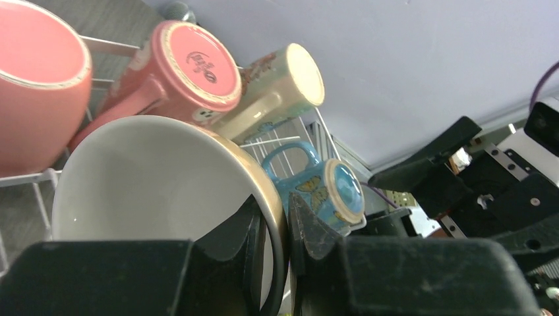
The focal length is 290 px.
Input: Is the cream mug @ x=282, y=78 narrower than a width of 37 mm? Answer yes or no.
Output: No.
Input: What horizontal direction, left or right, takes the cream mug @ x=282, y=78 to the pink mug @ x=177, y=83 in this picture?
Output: left
